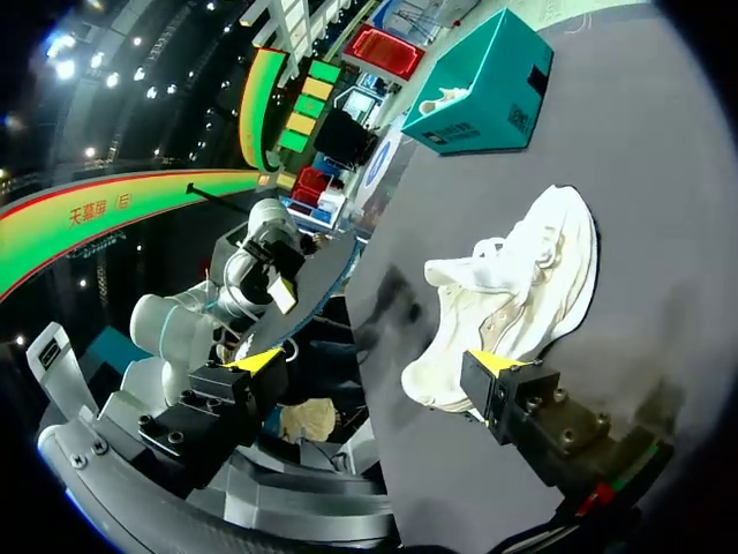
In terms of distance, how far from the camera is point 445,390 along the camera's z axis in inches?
8.49

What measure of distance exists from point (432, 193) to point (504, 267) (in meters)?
0.473

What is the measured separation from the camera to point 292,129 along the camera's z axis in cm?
658.0

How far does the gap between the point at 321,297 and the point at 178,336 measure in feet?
1.159

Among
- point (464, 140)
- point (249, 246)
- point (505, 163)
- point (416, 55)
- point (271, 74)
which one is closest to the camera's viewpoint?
point (249, 246)

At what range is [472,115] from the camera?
1.095 ft

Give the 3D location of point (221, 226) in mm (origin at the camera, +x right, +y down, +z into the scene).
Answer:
(-4519, -1139, 6226)

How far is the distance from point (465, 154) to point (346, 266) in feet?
1.532

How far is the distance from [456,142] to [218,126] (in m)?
7.365

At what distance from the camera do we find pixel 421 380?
0.769ft

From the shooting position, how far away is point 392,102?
6.218 m

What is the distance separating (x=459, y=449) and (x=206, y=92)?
753.2 centimetres

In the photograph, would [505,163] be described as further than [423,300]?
No

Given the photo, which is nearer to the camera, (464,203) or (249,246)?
(249,246)

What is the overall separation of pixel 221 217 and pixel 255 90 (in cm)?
385.8

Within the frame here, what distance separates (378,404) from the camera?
0.460 meters

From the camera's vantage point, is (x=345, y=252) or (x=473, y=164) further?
(x=473, y=164)

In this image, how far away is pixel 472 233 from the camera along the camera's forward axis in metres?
0.410

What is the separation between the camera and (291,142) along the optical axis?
679.3 cm

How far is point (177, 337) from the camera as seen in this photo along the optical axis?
336 millimetres

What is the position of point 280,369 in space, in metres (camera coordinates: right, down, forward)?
(-0.044, 0.049, 0.101)

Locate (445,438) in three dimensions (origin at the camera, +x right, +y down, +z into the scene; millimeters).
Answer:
(101, 244, 272)

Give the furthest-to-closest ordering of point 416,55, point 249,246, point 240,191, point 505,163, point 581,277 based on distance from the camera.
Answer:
point 240,191 → point 416,55 → point 505,163 → point 249,246 → point 581,277
